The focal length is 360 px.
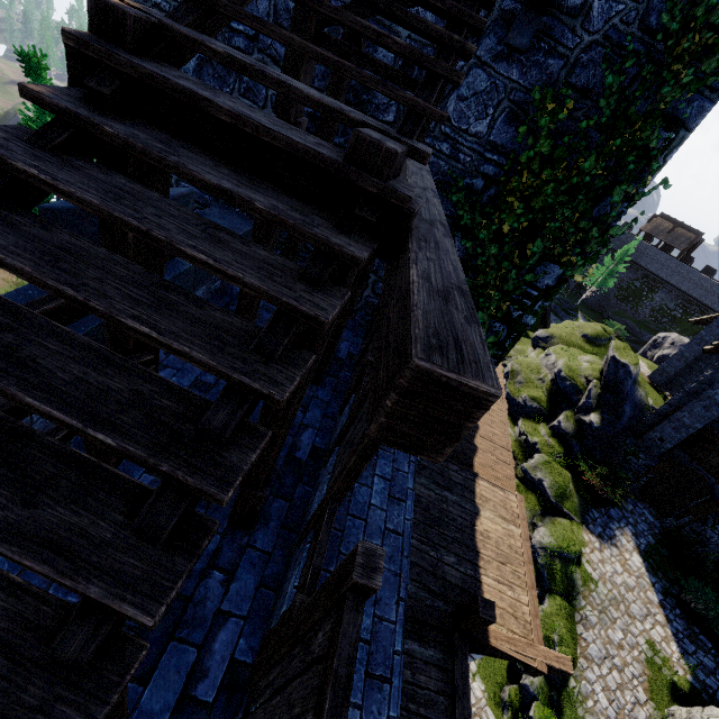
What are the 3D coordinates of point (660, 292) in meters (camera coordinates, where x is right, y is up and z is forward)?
(40.80, 9.08, 48.81)

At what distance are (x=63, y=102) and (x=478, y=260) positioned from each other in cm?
623

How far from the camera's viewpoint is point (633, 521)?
16.4 m

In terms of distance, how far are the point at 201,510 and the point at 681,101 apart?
27.1 feet

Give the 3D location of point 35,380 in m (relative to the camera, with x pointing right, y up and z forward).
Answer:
(-1.13, -0.07, 1.26)

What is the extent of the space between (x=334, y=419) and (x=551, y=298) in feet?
15.7

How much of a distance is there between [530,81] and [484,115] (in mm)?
711

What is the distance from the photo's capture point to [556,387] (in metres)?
20.2

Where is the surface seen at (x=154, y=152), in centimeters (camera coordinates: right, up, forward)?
(-95, 96, 167)

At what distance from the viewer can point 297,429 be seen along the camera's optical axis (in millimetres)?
5320

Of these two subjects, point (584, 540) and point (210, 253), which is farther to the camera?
point (584, 540)

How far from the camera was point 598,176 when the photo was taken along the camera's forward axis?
18.7 ft

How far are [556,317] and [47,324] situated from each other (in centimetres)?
4748

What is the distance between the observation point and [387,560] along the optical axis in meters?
3.31

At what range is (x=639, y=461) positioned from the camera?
17.2 metres

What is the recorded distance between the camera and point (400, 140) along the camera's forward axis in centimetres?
195

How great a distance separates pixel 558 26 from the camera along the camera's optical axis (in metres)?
4.96

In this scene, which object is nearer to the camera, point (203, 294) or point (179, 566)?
point (179, 566)

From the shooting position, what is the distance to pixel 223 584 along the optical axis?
357 cm

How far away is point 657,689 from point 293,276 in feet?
60.0

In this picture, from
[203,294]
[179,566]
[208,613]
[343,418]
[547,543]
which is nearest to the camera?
[179,566]

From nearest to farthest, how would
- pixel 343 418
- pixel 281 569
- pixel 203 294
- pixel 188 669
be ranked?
1. pixel 188 669
2. pixel 281 569
3. pixel 343 418
4. pixel 203 294

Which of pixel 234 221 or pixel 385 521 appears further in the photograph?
pixel 234 221
